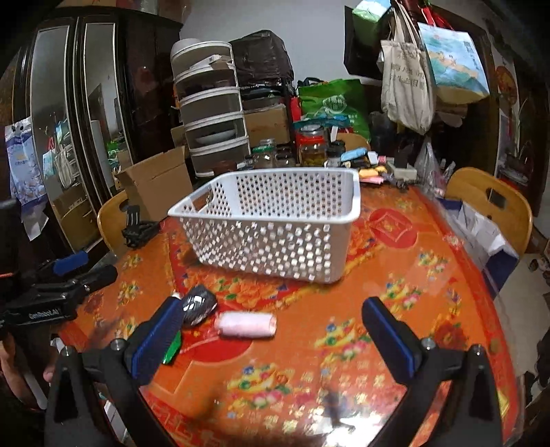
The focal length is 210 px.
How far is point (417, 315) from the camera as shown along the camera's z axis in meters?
0.23

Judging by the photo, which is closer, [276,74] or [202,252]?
[202,252]

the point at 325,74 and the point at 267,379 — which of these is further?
the point at 325,74

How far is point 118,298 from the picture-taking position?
13.13 inches

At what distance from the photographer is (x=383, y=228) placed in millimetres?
403

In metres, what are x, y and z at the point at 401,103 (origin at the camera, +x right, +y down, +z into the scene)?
(0.504, -0.518, 0.598)

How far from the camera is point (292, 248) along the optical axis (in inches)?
10.82

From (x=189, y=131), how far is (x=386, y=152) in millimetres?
999

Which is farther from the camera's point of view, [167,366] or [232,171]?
[232,171]

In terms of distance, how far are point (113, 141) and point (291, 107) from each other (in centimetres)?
150.1

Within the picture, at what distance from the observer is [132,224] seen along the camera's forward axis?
18.92 inches

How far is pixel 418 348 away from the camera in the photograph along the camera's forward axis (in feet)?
0.20

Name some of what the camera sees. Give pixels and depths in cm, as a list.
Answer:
- pink roll [248,325]: 24.2 cm

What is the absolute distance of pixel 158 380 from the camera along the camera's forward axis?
19.9 centimetres

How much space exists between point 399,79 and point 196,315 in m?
0.96

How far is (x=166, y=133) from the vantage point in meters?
1.03

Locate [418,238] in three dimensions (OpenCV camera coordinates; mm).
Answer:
(296, 6, 358)

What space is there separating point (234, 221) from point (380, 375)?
0.880ft
